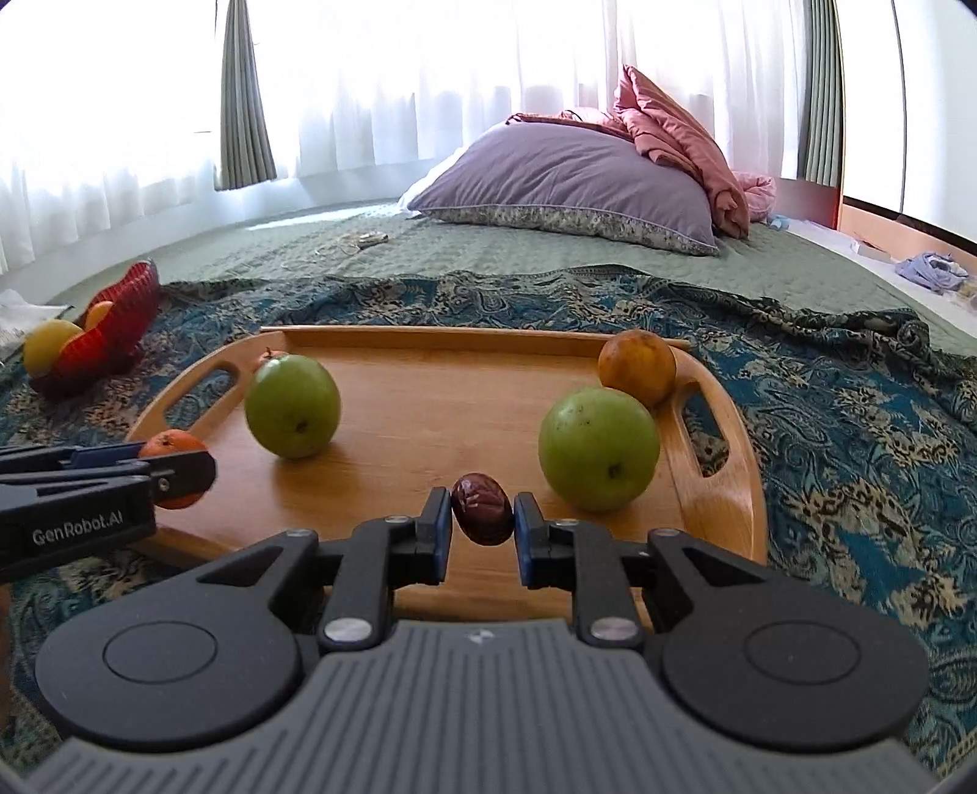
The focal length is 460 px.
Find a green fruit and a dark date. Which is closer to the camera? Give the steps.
Green fruit: at (598, 437), depth ≈ 18.4 cm
Dark date: at (480, 502), depth ≈ 12.3 cm
Depths: 12.3 < 18.4
Closer to the camera: dark date
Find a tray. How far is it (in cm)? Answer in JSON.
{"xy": [435, 404], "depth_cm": 29.7}
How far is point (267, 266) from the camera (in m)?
0.74
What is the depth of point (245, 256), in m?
0.87
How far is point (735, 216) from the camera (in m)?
0.83
